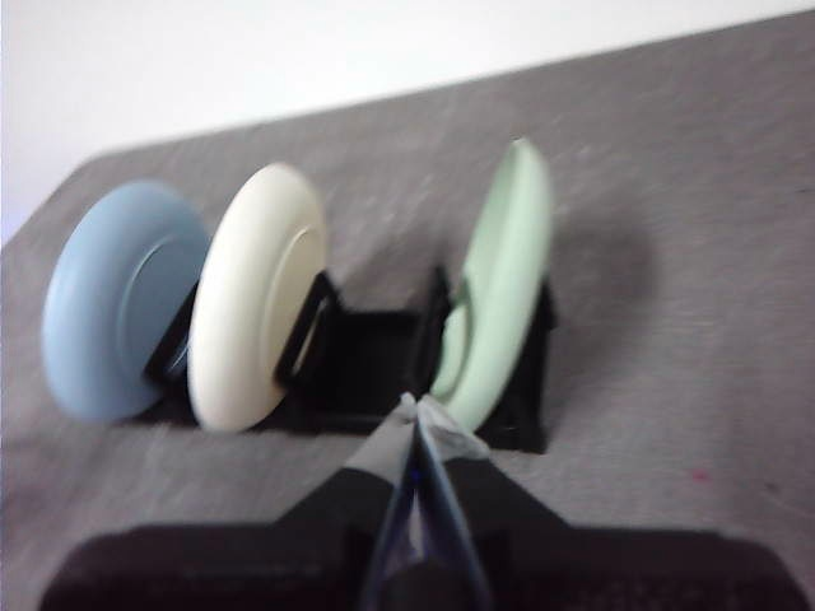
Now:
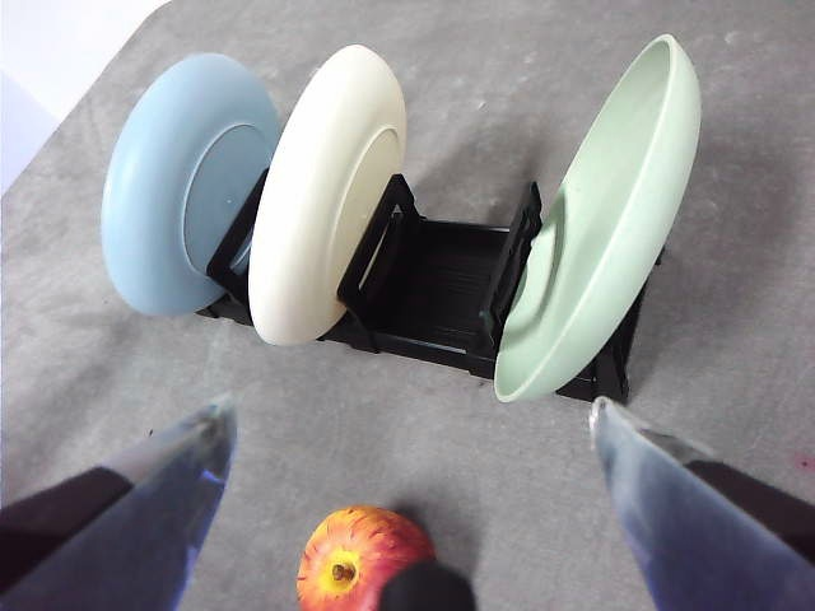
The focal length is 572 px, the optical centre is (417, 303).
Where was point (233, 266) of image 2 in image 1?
[171, 368]
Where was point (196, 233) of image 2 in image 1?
[134, 339]
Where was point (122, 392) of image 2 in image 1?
[52, 515]
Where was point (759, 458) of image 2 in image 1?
[659, 475]
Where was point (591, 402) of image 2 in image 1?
[514, 450]
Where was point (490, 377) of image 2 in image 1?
hidden
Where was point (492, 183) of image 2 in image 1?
[408, 278]
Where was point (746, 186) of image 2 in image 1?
[613, 260]
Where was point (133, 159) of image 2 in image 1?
[80, 268]
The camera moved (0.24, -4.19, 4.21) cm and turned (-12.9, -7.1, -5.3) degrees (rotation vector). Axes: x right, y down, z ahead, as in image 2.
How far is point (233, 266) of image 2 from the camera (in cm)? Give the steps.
In image 1: (171, 368)
Lens distortion: small
With the camera's turn undone = (171, 368) rotated by (12.9, 7.1, 5.3) degrees = (252, 220)
Shift in y = 220 − 266 = -46 px
Pixels from centre = 220 − 303 = -83 px
Depth = (focal length × move down − pixels from centre × move ahead) ÷ shift = (572 × (-4.19) − (-83) × 4.21) ÷ (-46) = (-2396.68 − (-349.43)) ÷ (-46) = -2047.25 ÷ (-46) = 44.5 cm
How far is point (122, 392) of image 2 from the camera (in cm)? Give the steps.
In image 1: (52, 515)
Lens distortion: small
With the camera's turn undone = (52, 515) rotated by (12.9, 7.1, 5.3) degrees = (149, 342)
Shift in y = 342 − 392 = -50 px
Pixels from centre = 342 − 303 = 39 px
Depth = (focal length × move down − pixels from centre × move ahead) ÷ shift = (572 × (-4.19) − 39 × 4.21) ÷ (-50) = (-2396.68 − 164.19) ÷ (-50) = -2560.87 ÷ (-50) = 51.2 cm
